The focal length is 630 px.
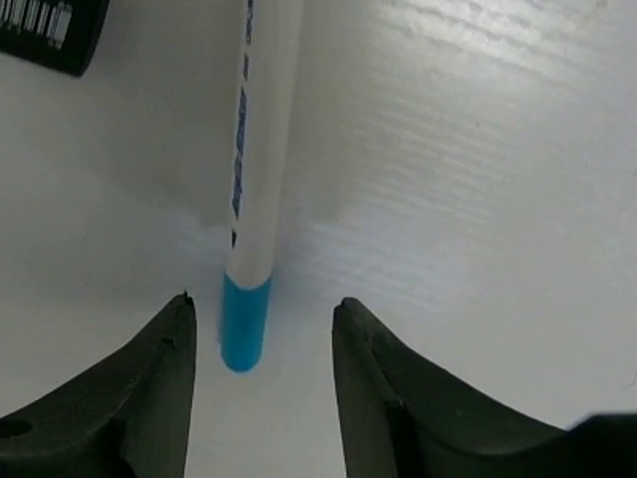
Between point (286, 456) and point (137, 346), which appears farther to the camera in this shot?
point (286, 456)

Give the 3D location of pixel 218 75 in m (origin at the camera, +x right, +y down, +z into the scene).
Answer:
(-0.024, -0.039, 0.145)

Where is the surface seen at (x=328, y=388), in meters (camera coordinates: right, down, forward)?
(0.003, 0.046, 0.197)

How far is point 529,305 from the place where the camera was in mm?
185

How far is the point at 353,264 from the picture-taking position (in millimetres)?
174

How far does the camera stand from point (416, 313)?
7.25 inches

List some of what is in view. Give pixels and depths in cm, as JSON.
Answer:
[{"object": "white pen", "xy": [261, 131], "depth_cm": 14.8}]

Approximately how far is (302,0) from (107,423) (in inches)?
3.89

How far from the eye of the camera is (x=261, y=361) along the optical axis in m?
0.190

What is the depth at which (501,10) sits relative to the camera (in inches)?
5.57

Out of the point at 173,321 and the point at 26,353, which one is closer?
the point at 173,321

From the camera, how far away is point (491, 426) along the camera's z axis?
0.074m

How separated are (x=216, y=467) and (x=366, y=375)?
0.136 m

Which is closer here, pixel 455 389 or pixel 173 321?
pixel 455 389

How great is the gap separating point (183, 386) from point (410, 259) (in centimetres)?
7.6

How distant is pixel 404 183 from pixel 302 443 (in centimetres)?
9.9

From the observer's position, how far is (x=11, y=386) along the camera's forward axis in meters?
0.191

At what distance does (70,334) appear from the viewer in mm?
182
